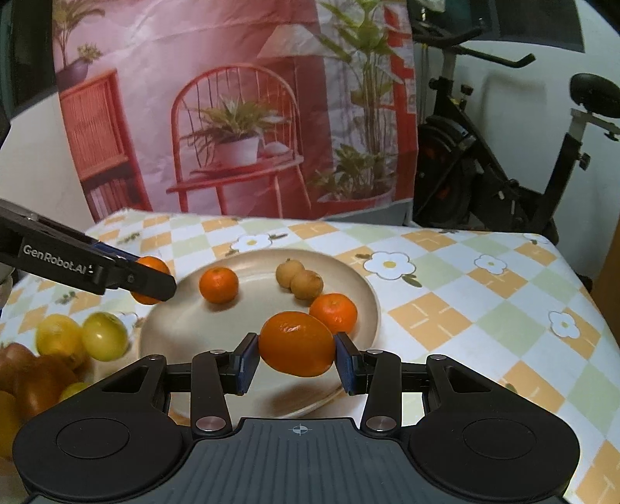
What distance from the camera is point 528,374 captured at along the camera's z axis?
6.13 inches

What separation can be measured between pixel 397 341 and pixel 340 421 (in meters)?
0.17

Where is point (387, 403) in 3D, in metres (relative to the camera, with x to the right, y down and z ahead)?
(0.023, 0.034, 0.066)

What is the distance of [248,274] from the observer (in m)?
0.30

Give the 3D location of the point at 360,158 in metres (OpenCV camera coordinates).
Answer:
(0.236, -0.414, 0.995)

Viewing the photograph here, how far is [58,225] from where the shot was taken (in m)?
0.15

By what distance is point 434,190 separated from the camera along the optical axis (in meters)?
1.11

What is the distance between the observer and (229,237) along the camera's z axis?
401mm

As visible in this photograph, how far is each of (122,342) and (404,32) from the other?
1236 mm

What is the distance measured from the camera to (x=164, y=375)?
82 mm

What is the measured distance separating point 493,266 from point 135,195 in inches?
35.93

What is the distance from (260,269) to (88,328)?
0.18 metres

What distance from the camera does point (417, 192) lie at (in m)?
1.21

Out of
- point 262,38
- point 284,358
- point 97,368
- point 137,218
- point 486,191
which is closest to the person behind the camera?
point 284,358

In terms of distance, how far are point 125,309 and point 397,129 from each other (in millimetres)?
1072

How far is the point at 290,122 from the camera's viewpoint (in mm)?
848

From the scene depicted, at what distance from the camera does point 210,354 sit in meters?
0.10

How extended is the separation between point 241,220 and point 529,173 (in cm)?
115.9

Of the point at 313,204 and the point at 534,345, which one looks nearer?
the point at 534,345

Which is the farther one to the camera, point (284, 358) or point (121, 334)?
point (121, 334)

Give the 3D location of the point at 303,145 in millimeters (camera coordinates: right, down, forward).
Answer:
(21, -419, 902)

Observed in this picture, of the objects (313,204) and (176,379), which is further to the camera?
(313,204)

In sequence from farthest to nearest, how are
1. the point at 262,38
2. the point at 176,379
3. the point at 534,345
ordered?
1. the point at 262,38
2. the point at 534,345
3. the point at 176,379
